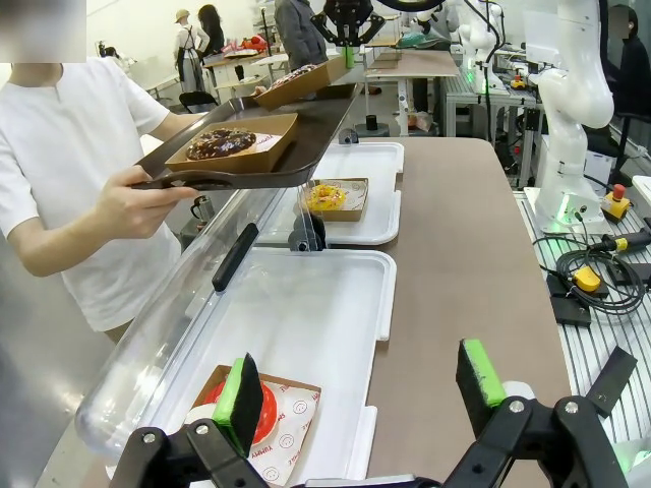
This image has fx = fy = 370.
Question: Which of point x=615, y=151 and point x=108, y=297 is at the front, depth-wise?
Answer: point x=108, y=297

Question: Point x=401, y=184 to point x=615, y=151, how far? Answer in centimetres.
Answer: 188 centimetres

Question: Who's farther from the camera here, point x=453, y=53 or point x=69, y=331?
Answer: point x=453, y=53

